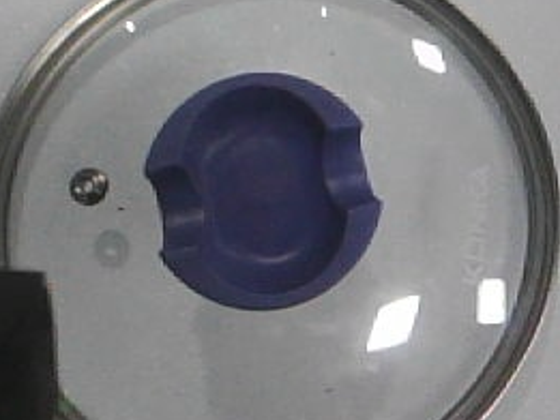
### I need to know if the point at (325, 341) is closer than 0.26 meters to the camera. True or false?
false

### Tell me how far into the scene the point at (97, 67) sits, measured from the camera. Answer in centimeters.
33.5 centimeters

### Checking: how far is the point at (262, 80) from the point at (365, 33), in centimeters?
7.1 centimeters

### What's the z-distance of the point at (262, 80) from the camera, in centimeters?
27.4 centimeters

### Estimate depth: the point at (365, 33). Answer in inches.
13.1 inches

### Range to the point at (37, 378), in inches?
4.3 inches

